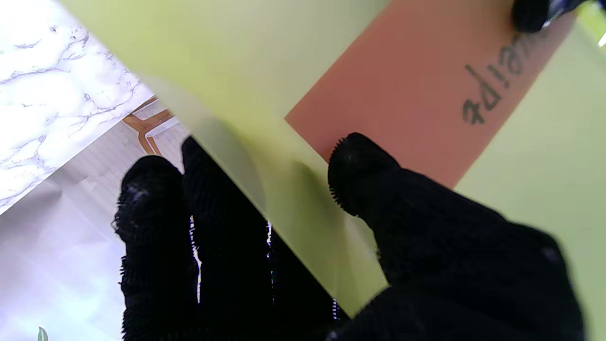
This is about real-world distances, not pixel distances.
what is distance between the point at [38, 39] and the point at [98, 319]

Approximately 46.0 cm

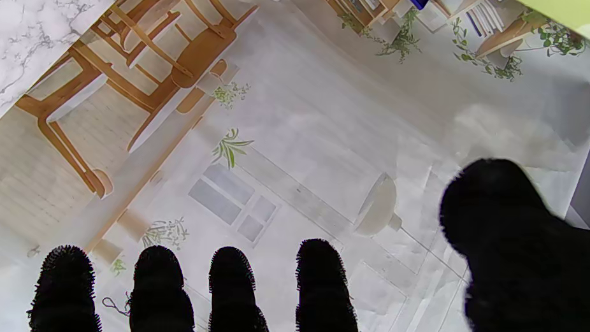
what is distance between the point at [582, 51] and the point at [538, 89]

Approximately 23.0 cm

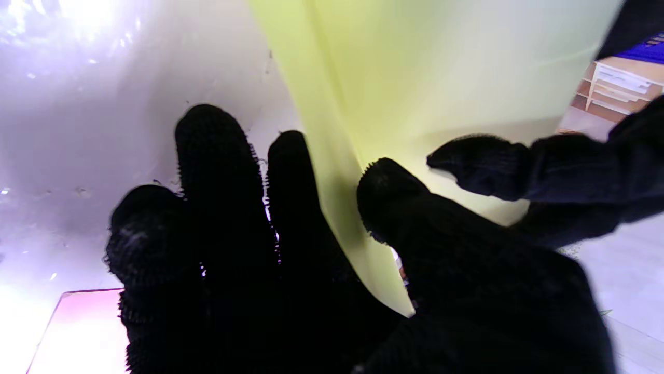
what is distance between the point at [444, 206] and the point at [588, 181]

Approximately 8.2 cm

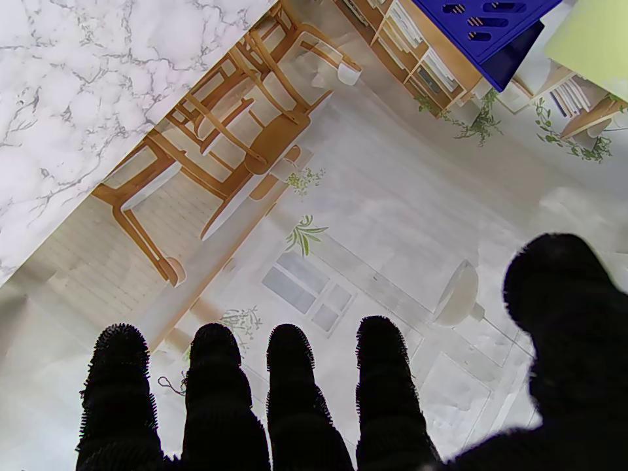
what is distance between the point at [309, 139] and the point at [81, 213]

Approximately 41.9 cm

